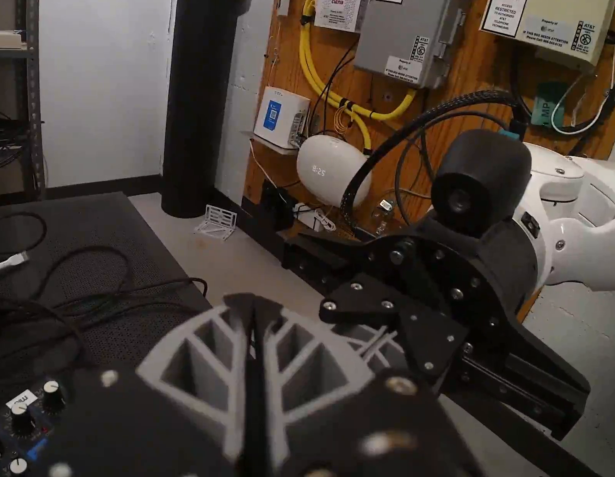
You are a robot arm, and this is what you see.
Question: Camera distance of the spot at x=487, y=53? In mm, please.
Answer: I'd say 906 mm.

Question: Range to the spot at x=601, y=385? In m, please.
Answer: I'd estimate 0.937 m.

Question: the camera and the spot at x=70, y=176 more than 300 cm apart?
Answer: No

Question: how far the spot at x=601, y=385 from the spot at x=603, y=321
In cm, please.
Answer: About 18.5 cm.

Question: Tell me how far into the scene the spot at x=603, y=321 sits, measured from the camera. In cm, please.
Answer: Maybe 90.9 cm.

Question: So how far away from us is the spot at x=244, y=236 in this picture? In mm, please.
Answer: It's 1779 mm away.

